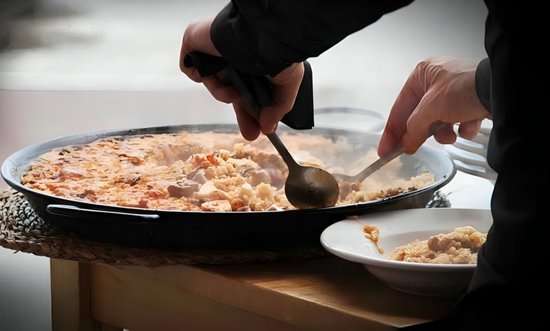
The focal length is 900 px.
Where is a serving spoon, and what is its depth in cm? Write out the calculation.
Pixel: (299, 175)
Edge pixels: (194, 52), (328, 206)
Span in the image = sqrt((328 - 194)**2 + (206 - 52)**2) = 204 px
Physical span ~ 25.1 cm
Distance = focal length * physical span / span in the image = 900 * 25.1 / 204 = 110.7 cm
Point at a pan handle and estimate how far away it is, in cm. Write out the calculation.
Pixel: (99, 213)
Edge pixels: (46, 208), (158, 218)
Span in the image = sqrt((158 - 46)**2 + (218 - 208)**2) = 112 px
Physical span ~ 12.7 cm
Distance = focal length * physical span / span in the image = 900 * 12.7 / 112 = 102.1 cm
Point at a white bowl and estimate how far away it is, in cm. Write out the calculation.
Pixel: (404, 234)
Edge pixels: (320, 240), (487, 230)
Span in the image = sqrt((487 - 320)**2 + (240 - 230)**2) = 167 px
Physical span ~ 17.9 cm
Distance = focal length * physical span / span in the image = 900 * 17.9 / 167 = 96.5 cm
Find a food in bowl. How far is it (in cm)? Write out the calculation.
Pixel: (195, 172)
Edge pixels: (28, 172), (432, 175)
Span in the image = sqrt((432 - 28)**2 + (175 - 172)**2) = 404 px
Physical span ~ 55.9 cm
Distance = focal length * physical span / span in the image = 900 * 55.9 / 404 = 124.5 cm
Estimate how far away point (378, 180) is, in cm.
127.5
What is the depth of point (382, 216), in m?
1.04
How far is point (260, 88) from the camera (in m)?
1.13
